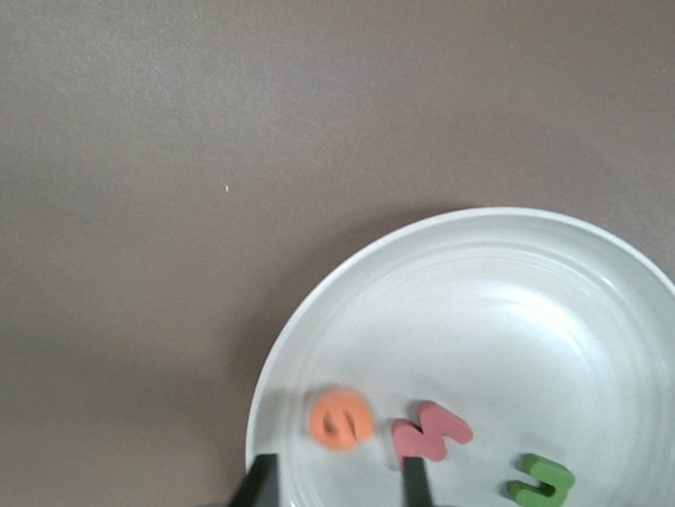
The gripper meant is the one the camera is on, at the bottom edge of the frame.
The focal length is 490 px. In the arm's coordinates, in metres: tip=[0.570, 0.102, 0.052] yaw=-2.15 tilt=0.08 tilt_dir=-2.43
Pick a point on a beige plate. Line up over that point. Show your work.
Beige plate: pixel (626, 318)
Where the gripper would land: (339, 434)
Offset right in the image ≈ 0.123 m
Offset up in the image ≈ 0.047 m
Image right, in the arm's axes = (cos(yaw), sin(yaw)) = (cos(-2.15), sin(-2.15)) = (-0.547, -0.837)
Image up, in the arm's axes = (-sin(yaw), cos(yaw)) = (0.837, -0.547)
Move = offset right × image right + offset up × image up = 0.123 × (-0.547, -0.837) + 0.047 × (0.837, -0.547) = (-0.028, -0.129) m
Goal = tip + move = (0.570, 0.102) + (-0.028, -0.129) = (0.542, -0.027) m
Distance to move = √((-0.028)² + (-0.129)²) = 0.132 m
Lined up before moving (within 0.02 m)? 0.132 ≥ 0.02, so no
